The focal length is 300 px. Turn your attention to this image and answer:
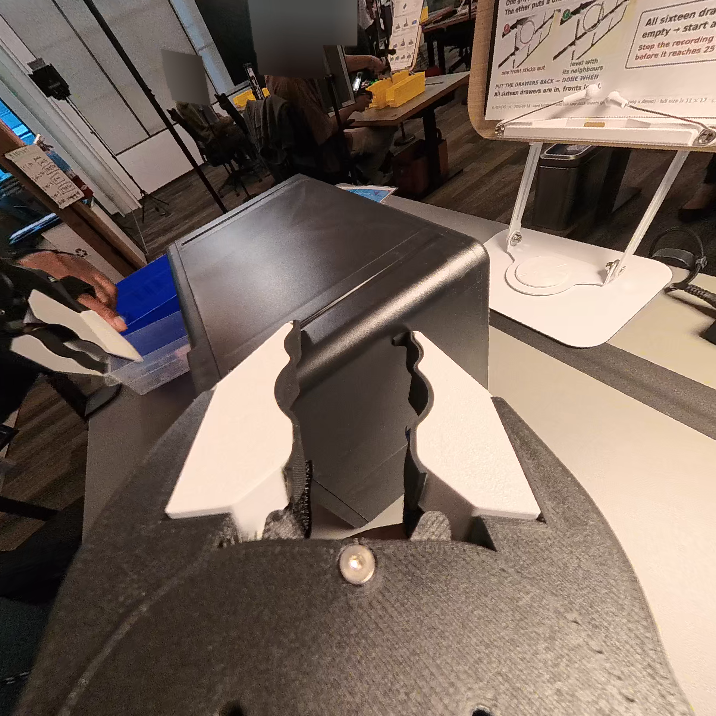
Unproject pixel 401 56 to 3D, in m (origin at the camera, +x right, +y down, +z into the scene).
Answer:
(0.328, -2.274, 2.266)

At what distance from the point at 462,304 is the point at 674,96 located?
28.4 cm

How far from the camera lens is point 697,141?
0.774 ft

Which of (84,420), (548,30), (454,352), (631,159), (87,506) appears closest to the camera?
(454,352)

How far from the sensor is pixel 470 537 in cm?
6.6

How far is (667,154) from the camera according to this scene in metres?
1.872

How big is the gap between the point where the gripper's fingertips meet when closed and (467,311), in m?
0.068

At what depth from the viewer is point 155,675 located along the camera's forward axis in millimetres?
39

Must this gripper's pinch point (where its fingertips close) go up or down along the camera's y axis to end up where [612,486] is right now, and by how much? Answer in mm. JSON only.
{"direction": "down", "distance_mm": 120}

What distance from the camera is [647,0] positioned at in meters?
0.235

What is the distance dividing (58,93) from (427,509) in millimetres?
6164

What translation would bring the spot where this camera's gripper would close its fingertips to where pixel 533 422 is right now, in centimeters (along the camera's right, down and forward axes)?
(17.5, 7.9, 14.4)

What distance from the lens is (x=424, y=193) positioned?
8.345 feet

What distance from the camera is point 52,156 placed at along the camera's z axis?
1.983 meters

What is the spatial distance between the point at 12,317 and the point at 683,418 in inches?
24.12

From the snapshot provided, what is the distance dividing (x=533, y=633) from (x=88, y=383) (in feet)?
2.745

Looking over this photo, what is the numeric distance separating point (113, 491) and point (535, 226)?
2228mm

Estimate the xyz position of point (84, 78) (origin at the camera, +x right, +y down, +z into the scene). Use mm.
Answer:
(-4337, -4419, 4756)

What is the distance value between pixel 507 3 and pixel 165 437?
494mm

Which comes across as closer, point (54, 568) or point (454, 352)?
point (454, 352)

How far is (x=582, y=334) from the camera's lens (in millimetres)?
335

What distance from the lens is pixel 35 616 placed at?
367 mm

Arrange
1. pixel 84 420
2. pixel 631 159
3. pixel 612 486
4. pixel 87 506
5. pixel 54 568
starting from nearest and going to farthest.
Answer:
pixel 612 486
pixel 87 506
pixel 54 568
pixel 84 420
pixel 631 159

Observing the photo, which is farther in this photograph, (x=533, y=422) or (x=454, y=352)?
(x=533, y=422)

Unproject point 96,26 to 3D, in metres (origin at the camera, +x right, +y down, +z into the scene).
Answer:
(-3.971, -5.037, 4.567)

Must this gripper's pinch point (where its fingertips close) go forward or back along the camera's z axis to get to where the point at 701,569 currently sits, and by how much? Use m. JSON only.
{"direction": "forward", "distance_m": 0.051}

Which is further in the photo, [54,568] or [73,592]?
[54,568]
